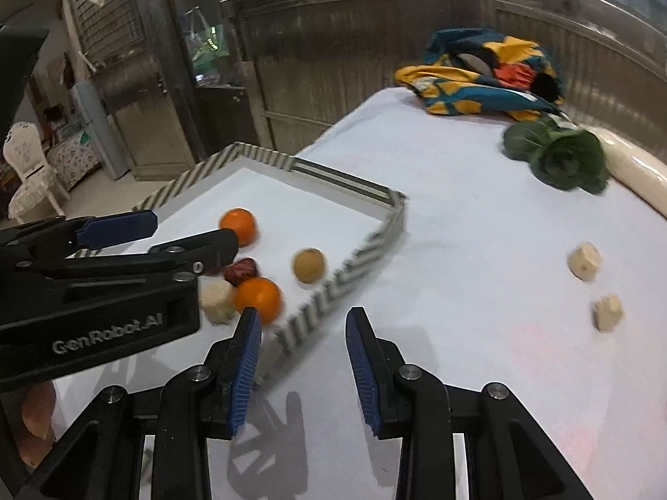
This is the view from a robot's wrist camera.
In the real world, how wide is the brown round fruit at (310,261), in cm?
2.4 centimeters
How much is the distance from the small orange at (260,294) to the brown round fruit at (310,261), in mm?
My estimate is 44 millimeters.
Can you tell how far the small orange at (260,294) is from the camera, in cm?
The small orange at (260,294) sits about 19.1 centimeters away.
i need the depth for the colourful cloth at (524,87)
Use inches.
Somewhere near 13.8 inches.
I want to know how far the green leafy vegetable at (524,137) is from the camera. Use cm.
Around 28.4 centimeters.
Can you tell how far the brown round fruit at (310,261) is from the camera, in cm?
The depth is 21.1 centimeters.
